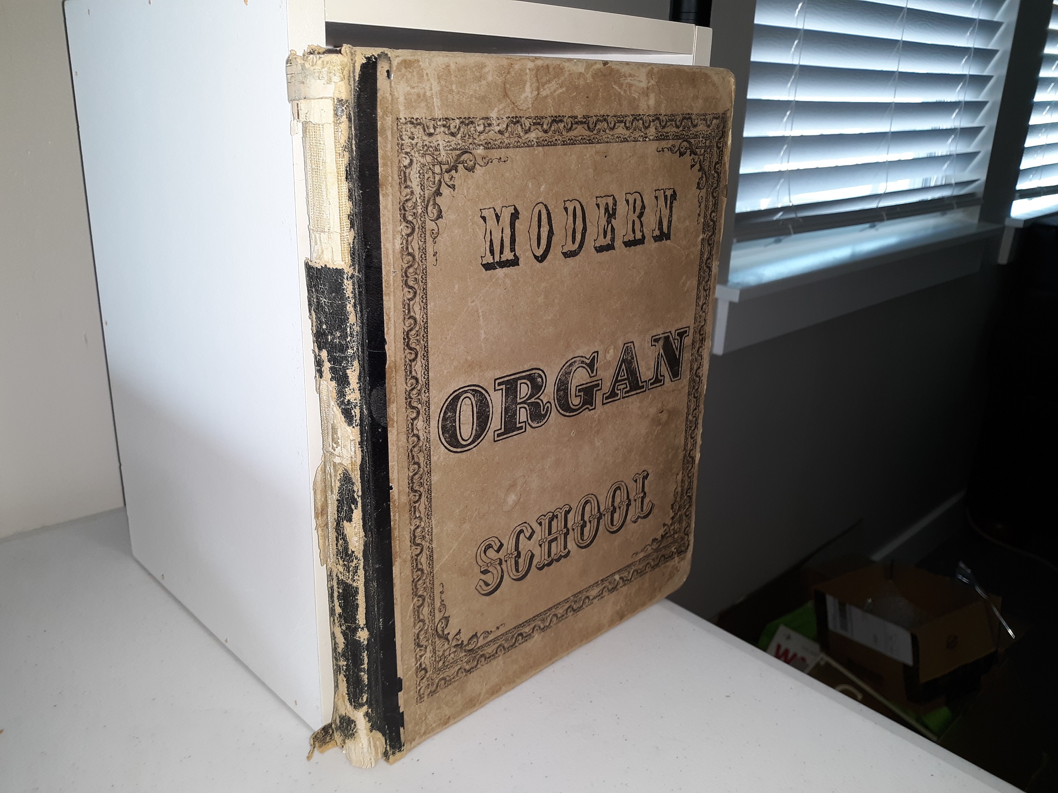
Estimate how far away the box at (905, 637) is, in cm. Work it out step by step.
Edges: (818, 636), (996, 636)
True span ≈ 28.9 cm
Span in the image = 996 - 818 = 178 px
Focal length ≈ 860 px
Distance from the camera = focal length * true span / span in the image = 860 * 28.9 / 178 = 139.6 cm
